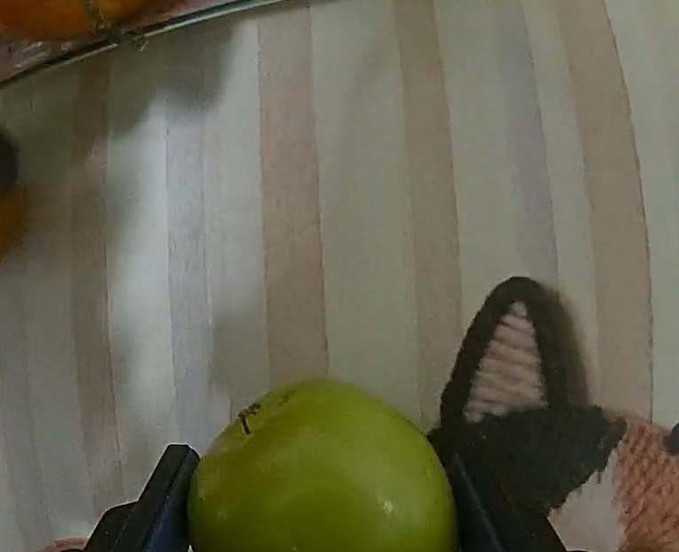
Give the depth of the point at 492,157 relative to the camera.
It's 5.0 inches away.
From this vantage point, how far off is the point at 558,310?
4.8 inches from the camera.
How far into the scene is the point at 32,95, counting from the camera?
6.4 inches, roughly.
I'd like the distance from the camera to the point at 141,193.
The point at 141,193 sits about 5.9 inches away.
